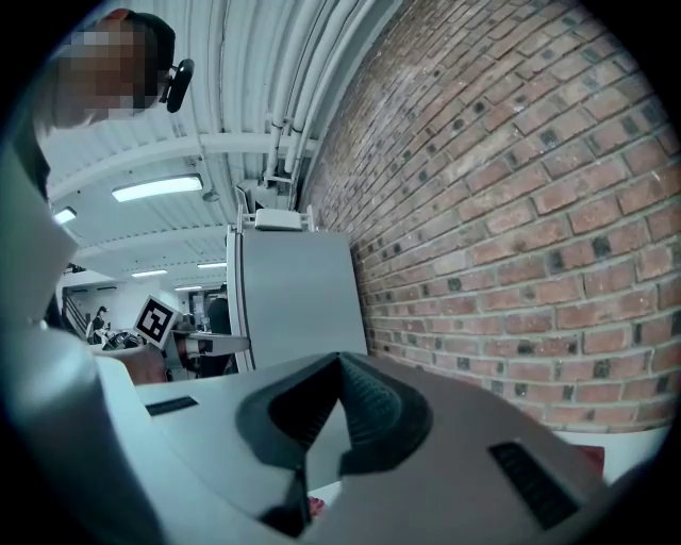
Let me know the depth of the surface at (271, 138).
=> 105.6 centimeters
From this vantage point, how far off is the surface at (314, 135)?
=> 137.7 centimeters
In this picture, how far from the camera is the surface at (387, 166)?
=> 58.6 centimeters
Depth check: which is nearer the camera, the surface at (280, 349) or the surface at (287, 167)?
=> The surface at (280, 349)
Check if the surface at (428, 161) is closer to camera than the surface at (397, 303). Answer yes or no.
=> Yes
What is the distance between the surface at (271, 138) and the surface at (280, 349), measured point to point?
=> 155.4 centimeters
